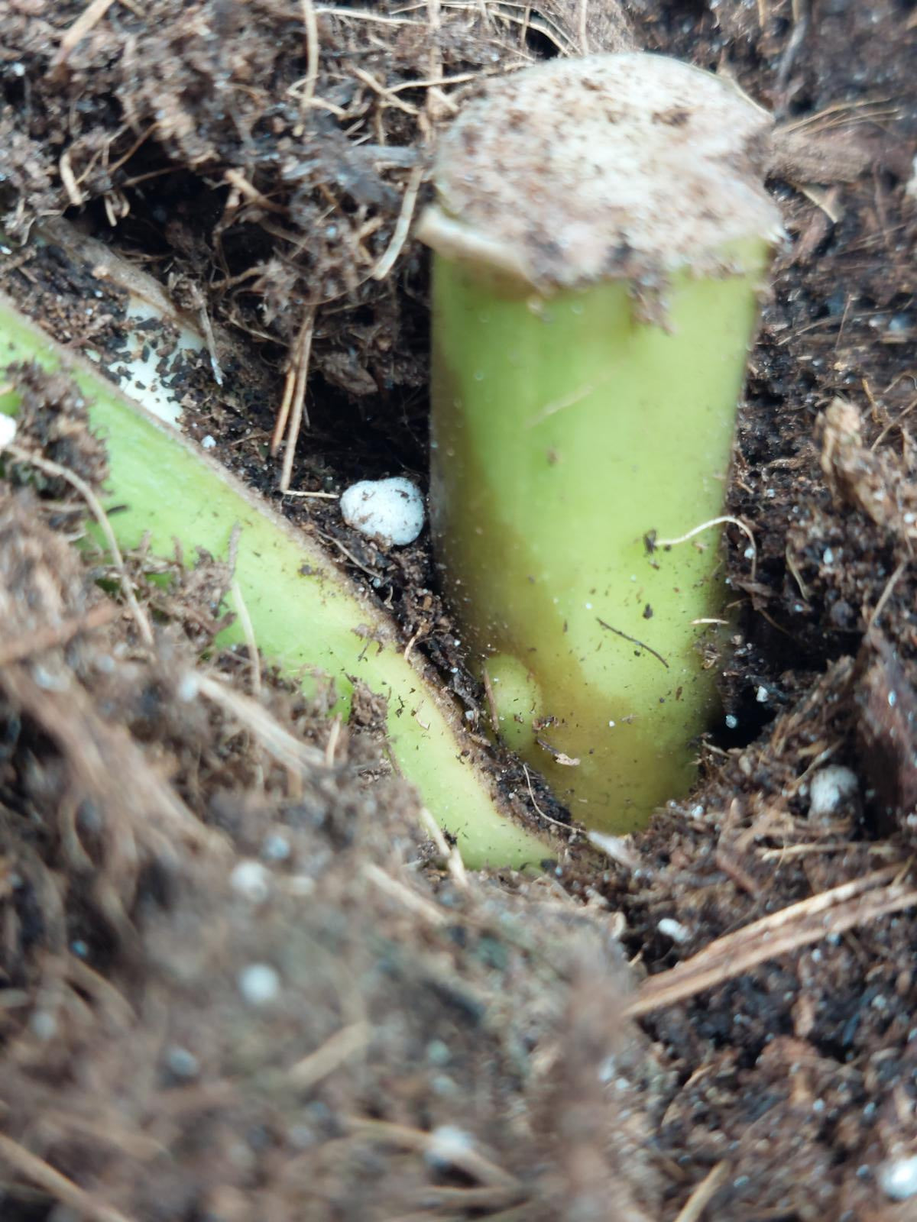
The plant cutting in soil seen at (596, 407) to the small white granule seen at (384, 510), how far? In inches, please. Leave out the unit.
0.8
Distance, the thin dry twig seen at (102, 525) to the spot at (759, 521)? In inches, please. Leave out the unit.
1.7
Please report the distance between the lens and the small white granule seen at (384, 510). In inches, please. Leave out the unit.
3.3
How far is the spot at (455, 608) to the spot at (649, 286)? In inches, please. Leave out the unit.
1.1
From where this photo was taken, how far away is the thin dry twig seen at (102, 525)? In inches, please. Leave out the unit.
2.7
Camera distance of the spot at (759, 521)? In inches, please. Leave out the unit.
3.2
